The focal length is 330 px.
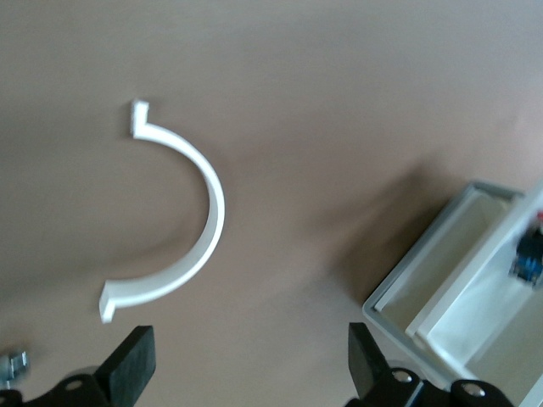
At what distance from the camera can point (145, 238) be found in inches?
12.07

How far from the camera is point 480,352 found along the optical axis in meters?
0.40

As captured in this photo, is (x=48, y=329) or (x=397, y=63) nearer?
(x=48, y=329)

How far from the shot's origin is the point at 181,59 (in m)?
0.27

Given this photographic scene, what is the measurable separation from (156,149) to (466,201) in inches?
18.22

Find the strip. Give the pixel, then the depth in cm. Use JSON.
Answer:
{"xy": [217, 212], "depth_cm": 31.6}

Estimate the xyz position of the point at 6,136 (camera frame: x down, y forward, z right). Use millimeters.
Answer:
(-50, 230, -189)

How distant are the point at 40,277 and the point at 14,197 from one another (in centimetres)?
7.3

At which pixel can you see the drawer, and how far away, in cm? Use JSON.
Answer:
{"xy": [424, 287], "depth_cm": 50.3}

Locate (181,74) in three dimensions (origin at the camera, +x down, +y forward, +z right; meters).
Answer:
(-0.110, 0.270, -0.076)

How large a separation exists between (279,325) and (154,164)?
27.2 centimetres

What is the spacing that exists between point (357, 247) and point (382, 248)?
53 mm

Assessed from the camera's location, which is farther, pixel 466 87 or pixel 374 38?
pixel 466 87

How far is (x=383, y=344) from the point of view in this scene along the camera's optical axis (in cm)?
58.4

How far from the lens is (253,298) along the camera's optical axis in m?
0.40

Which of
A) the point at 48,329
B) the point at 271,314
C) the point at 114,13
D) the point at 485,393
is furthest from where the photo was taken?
the point at 271,314

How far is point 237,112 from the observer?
30.4 cm

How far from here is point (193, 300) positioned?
14.08 inches

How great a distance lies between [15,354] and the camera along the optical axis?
287mm
